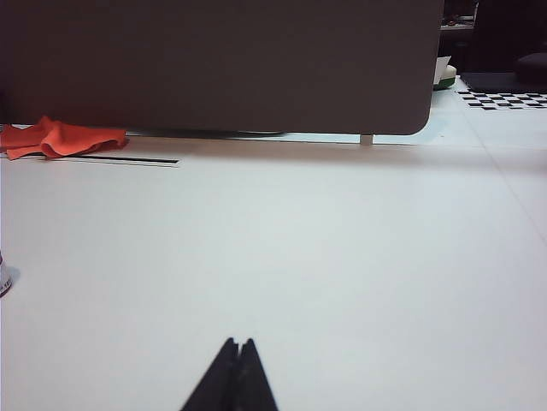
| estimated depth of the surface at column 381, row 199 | 521 mm |
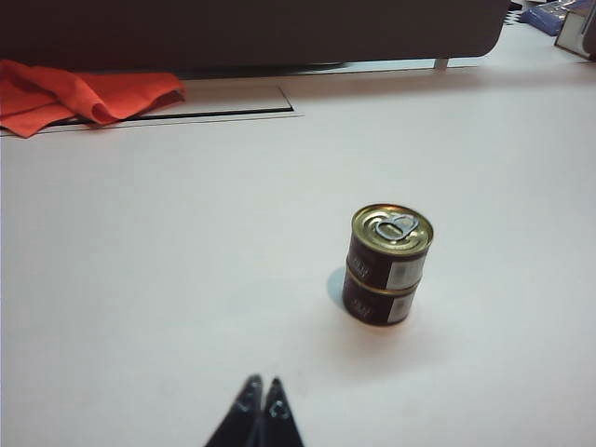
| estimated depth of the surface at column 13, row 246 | 350 mm |
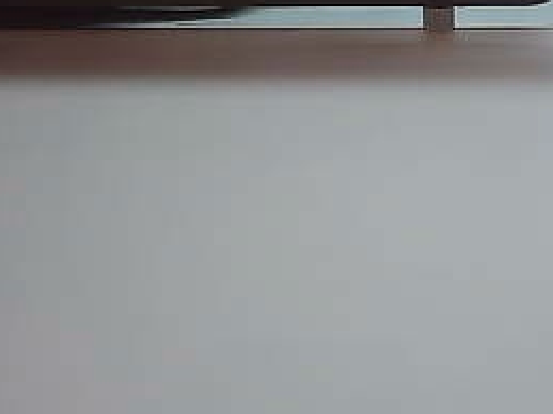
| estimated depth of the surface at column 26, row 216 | 519 mm |
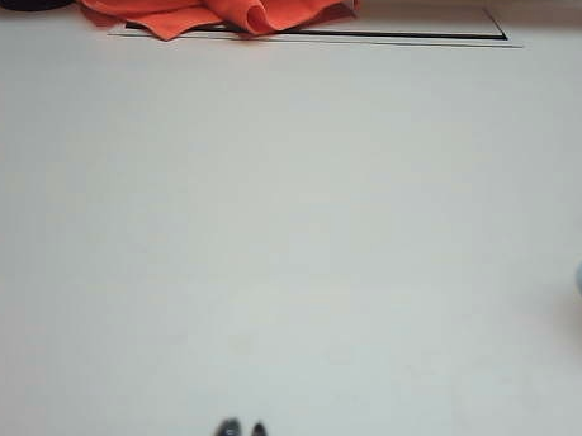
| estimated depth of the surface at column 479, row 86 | 480 mm |
